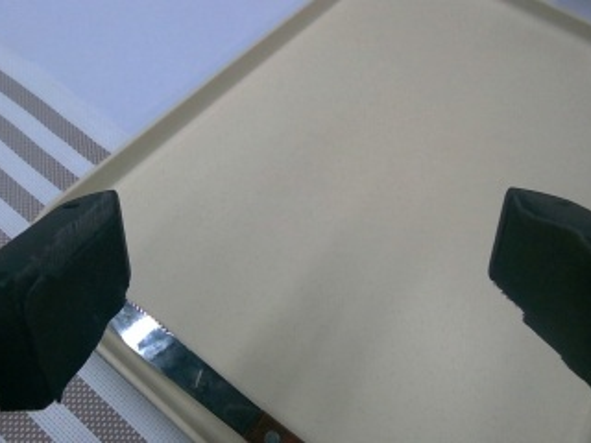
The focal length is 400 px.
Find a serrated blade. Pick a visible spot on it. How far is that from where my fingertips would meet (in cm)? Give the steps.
Where the fingertips would meet: pixel (316, 228), depth ≈ 11.2 cm
Serrated blade: pixel (165, 355), depth ≈ 18.2 cm
Forward = object depth - fingertip depth = 18.2 - 11.2 = 7.0 cm
Right of the fingertips ≈ -6.2 cm
Down from the fingertips ≈ 5.9 cm
Straight-line distance = √(forward² + right² + down²) = √(7.0² + (-6.2)² + 5.9²) = 11.1 cm
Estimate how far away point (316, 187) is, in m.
0.233
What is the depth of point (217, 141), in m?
0.243
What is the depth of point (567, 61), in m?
0.309
